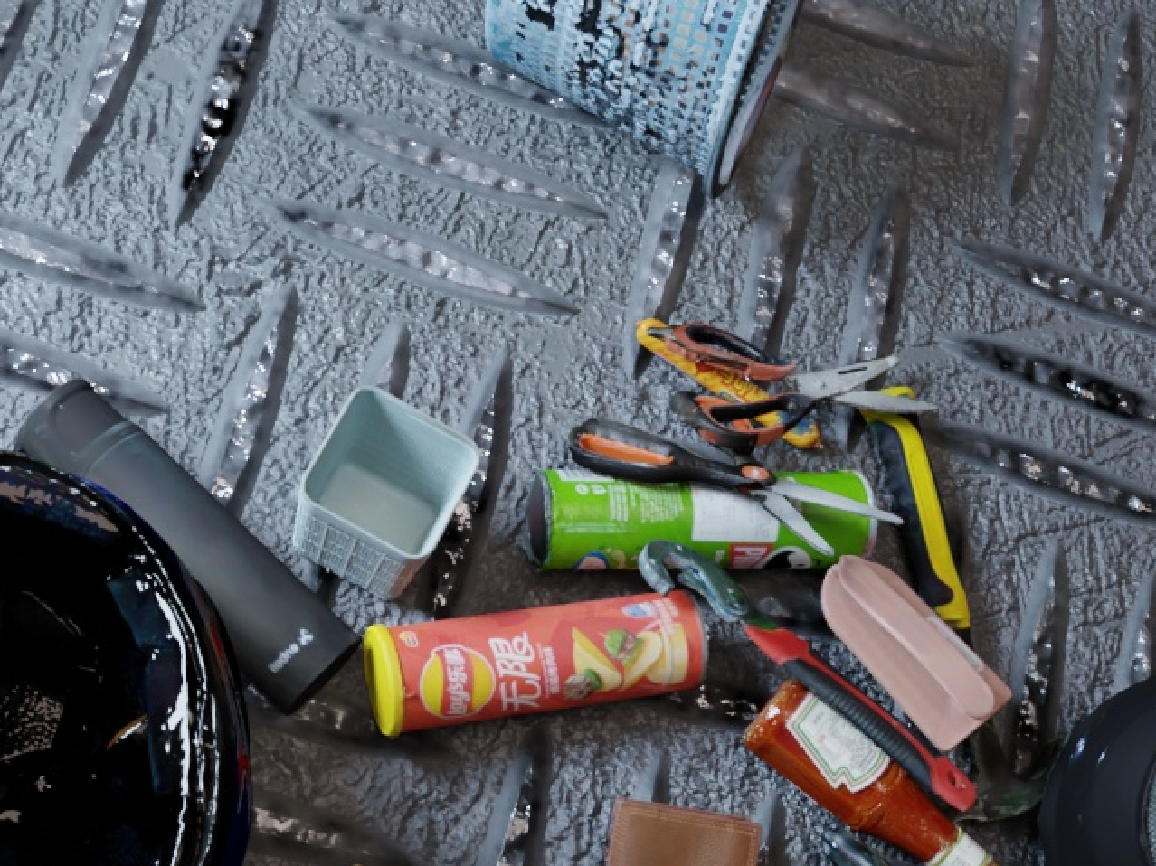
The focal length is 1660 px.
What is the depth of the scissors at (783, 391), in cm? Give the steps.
Edges: (660, 357), (933, 406)
Real size parallel to the image plane ≈ 19.4 cm
Size in pixels = √((933 - 660)² + (406 - 357)²) = 277 px
Depth = focal length × real size / size in pixels = 1660 × 19.4 / 277 = 116.3 cm
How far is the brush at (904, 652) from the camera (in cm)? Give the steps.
Edges: (828, 569), (981, 723)
Real size parallel to the image plane ≈ 14.6 cm
Size in pixels = √((981 - 828)² + (723 - 569)²) = 217 px
Depth = focal length × real size / size in pixels = 1660 × 14.6 / 217 = 111.7 cm
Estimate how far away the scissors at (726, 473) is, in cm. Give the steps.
Edges: (591, 420), (895, 524)
Real size parallel to the image plane ≈ 21.5 cm
Size in pixels = √((895 - 591)² + (524 - 420)²) = 321 px
Depth = focal length × real size / size in pixels = 1660 × 21.5 / 321 = 111.2 cm
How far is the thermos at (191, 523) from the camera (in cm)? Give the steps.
Edges: (43, 399), (325, 681)
Real size parallel to the image plane ≈ 25.2 cm
Size in pixels = √((325 - 43)² + (681 - 399)²) = 399 px
Depth = focal length × real size / size in pixels = 1660 × 25.2 / 399 = 104.8 cm
